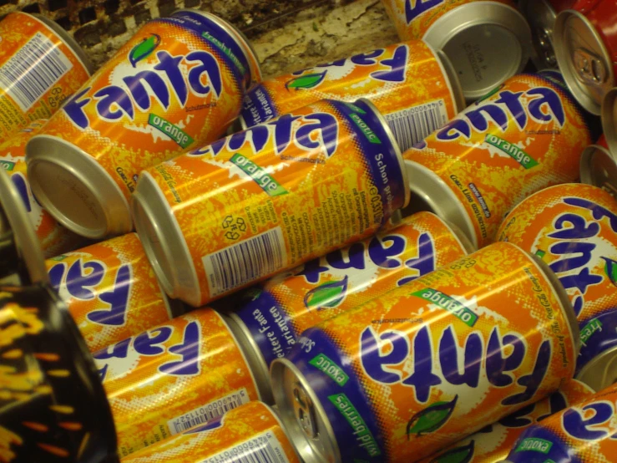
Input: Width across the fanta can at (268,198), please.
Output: Approximately 0.059 m
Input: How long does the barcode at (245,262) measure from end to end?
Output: Approximately 0.035 m
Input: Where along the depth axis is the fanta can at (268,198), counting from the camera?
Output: Approximately 0.447 m
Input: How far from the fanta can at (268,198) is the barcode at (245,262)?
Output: Approximately 0.028 m
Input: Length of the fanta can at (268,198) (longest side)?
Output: Approximately 0.111 m
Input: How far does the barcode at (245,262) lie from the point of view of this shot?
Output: Approximately 0.454 m
